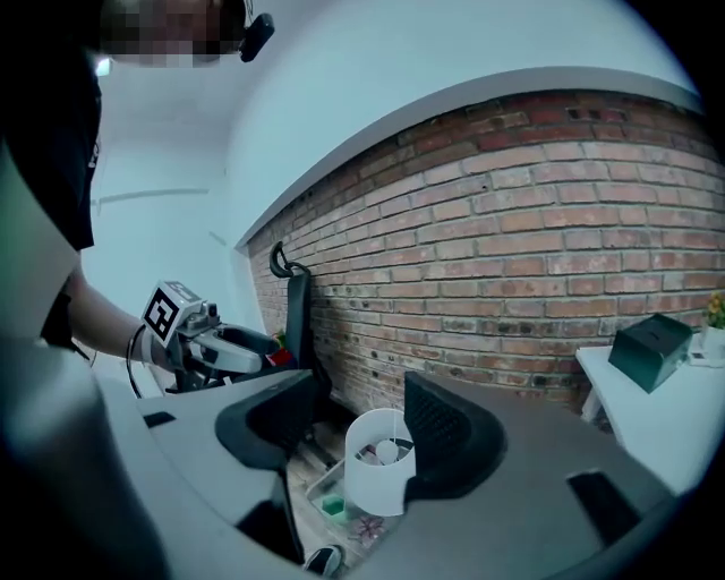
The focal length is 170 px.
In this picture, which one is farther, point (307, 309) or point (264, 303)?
point (264, 303)

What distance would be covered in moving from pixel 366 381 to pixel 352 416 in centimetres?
39.9

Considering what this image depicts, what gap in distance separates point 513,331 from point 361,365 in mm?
676

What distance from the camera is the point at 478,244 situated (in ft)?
1.388

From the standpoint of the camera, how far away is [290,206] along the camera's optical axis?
0.975 metres

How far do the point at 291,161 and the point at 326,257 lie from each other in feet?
1.618

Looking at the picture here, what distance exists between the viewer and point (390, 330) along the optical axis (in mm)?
680

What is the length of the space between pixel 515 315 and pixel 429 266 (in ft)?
0.979

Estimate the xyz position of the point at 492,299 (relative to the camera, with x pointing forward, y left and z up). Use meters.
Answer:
(0.425, -0.380, -0.033)

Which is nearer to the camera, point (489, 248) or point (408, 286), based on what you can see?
point (489, 248)

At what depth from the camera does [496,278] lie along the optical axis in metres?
0.408

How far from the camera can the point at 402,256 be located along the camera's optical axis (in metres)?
0.584

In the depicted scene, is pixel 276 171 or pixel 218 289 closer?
pixel 276 171

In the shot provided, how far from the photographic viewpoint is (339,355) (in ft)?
3.087

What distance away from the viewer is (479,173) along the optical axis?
1.220ft

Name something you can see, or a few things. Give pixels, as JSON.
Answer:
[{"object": "lamp", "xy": [377, 459]}, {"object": "green cup", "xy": [332, 506]}]

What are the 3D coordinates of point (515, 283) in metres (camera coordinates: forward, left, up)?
(0.376, -0.426, 0.012)

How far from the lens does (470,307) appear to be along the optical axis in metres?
0.470
